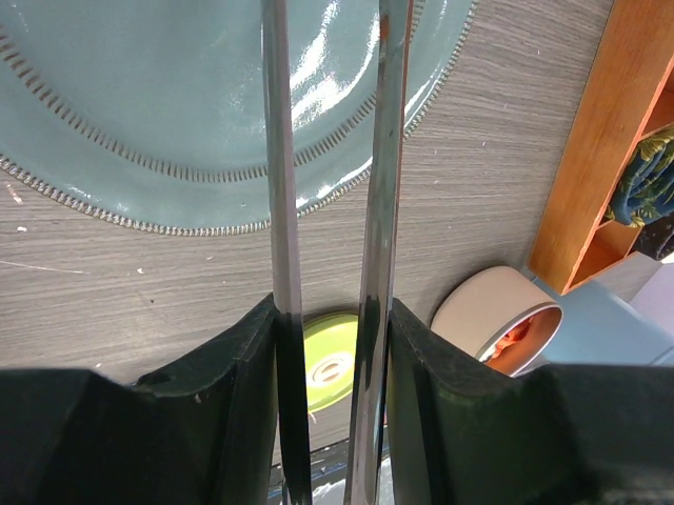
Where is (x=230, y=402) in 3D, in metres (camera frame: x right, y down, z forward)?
(-0.018, 0.025, 0.069)

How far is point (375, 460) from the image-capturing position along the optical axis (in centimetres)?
11.6

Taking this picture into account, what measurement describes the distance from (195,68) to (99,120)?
42mm

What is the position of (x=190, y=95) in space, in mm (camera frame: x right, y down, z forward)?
(-61, -65, 169)

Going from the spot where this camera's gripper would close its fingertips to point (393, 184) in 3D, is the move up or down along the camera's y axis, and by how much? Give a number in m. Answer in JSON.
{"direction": "up", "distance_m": 0.037}

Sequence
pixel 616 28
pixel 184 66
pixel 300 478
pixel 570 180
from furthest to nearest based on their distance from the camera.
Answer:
pixel 570 180 > pixel 616 28 > pixel 184 66 > pixel 300 478

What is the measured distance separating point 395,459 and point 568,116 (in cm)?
30.7

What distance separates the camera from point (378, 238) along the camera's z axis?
12.0cm

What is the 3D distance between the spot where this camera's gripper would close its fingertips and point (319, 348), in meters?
0.183

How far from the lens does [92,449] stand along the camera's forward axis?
3.6 cm

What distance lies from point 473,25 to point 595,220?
20.5 centimetres

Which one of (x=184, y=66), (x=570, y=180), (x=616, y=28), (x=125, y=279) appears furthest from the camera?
(x=570, y=180)

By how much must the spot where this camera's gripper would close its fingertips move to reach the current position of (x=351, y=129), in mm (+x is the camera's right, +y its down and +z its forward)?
(9, -80, 61)

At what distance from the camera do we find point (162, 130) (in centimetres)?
17.1

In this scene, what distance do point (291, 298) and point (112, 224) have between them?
128 mm

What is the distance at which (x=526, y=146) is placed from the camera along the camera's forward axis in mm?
313

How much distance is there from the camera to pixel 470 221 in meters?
0.338

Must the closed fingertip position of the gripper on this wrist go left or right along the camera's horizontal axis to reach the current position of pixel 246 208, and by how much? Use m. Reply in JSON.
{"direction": "left", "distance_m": 0.042}

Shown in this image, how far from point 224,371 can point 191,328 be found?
20.2cm

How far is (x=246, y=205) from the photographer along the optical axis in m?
0.202

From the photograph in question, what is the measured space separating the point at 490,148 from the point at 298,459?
0.840ft

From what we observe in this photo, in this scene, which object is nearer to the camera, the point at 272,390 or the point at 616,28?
the point at 272,390

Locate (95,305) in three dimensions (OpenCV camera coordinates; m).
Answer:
(-0.129, 0.027, 0.218)

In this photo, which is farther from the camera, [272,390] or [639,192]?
[639,192]

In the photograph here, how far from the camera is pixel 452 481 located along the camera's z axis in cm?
6.6

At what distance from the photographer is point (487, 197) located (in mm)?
329

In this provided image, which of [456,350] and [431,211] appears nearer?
[456,350]
